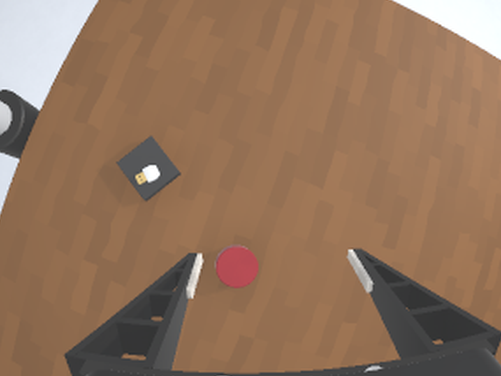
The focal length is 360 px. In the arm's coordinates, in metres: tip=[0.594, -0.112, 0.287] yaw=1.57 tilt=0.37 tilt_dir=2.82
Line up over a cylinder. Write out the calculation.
Cylinder: pixel (236, 266)
Spot straight below the gripper: (231, 230)
Offset right in the image ~ 0.004 m
Offset up in the image ~ -0.044 m
Image right, in the arm's axes = (cos(yaw), sin(yaw)) = (cos(1.57), sin(1.57)) = (0.001, 1.000)
Image up, in the arm's axes = (-sin(yaw), cos(yaw)) = (-1.000, 0.001)
Move = offset right * image right + offset up * image up = 0.004 * (0.001, 1.000) + (-0.044) * (-1.000, 0.001) = (0.044, 0.004) m
Goal = tip + move = (0.594, -0.112) + (0.044, 0.004) = (0.638, -0.108) m
Distance to move = sqrt(0.044**2 + 0.004**2) = 0.044 m
Lined up already (within 0.02 m)? 0.044 >= 0.02, so no
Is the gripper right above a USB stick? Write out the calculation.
USB stick: pixel (148, 174)
Spot straight below the gripper: (231, 230)
Offset right in the image ~ -0.104 m
Offset up in the image ~ 0.069 m
Image right, in the arm's axes = (cos(yaw), sin(yaw)) = (cos(1.57), sin(1.57)) = (0.001, 1.000)
Image up, in the arm's axes = (-sin(yaw), cos(yaw)) = (-1.000, 0.001)
Move = offset right * image right + offset up * image up = -0.104 * (0.001, 1.000) + 0.069 * (-1.000, 0.001) = (-0.069, -0.104) m
Goal = tip + move = (0.594, -0.112) + (-0.069, -0.104) = (0.525, -0.216) m
Distance to move = sqrt((-0.069)**2 + (-0.104)**2) = 0.125 m
Lined up (within 0.02 m)? 0.125 >= 0.02, so no
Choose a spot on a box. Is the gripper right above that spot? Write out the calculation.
Box: pixel (143, 160)
Spot straight below the gripper: (231, 230)
Offset right in the image ~ -0.112 m
Offset up in the image ~ 0.088 m
Image right, in the arm's axes = (cos(yaw), sin(yaw)) = (cos(1.57), sin(1.57)) = (0.001, 1.000)
Image up, in the arm's axes = (-sin(yaw), cos(yaw)) = (-1.000, 0.001)
Move = offset right * image right + offset up * image up = -0.112 * (0.001, 1.000) + 0.088 * (-1.000, 0.001) = (-0.088, -0.112) m
Goal = tip + move = (0.594, -0.112) + (-0.088, -0.112) = (0.506, -0.224) m
Distance to move = sqrt((-0.088)**2 + (-0.112)**2) = 0.142 m
Lined up (within 0.02 m)? 0.142 >= 0.02, so no
